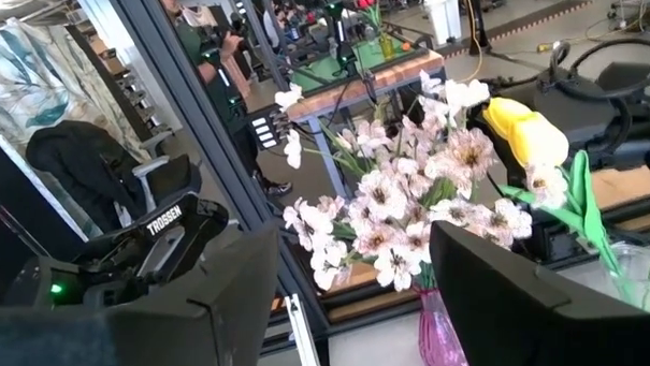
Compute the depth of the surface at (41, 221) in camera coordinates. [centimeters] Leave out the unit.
204.9
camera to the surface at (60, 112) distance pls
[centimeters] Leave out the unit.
220.5
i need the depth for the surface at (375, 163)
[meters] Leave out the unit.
0.306
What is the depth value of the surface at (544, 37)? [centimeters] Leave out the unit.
322.3
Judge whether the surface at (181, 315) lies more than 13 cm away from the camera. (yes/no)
no
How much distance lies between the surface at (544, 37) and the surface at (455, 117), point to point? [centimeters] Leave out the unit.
381.2
